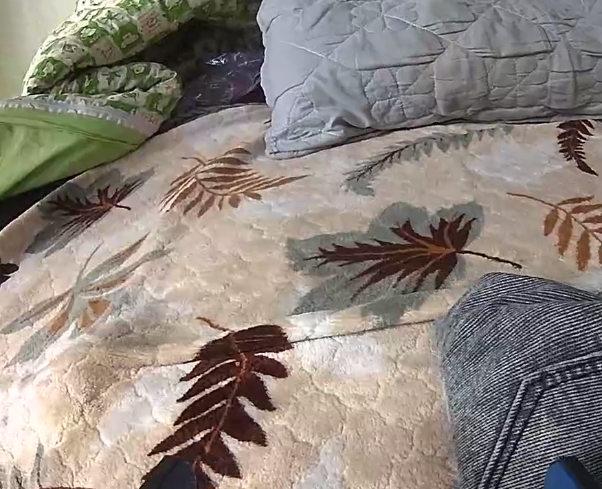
### Could you figure out which of the green patterned quilt near x=114, y=46 and the grey quilted pillow near x=471, y=25 is farther away? Format: JSON
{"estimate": "green patterned quilt"}

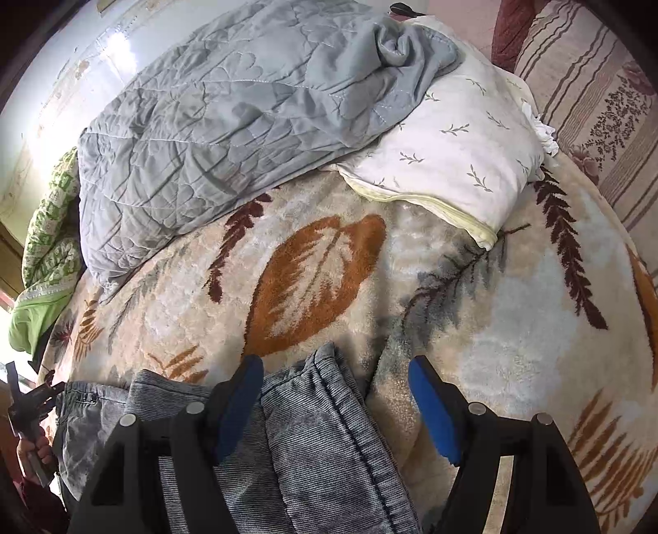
### Could you figure out which of the grey quilted blanket near x=230, y=131 and the surface at x=296, y=431 is farther away? Format: JSON
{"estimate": "grey quilted blanket near x=230, y=131"}

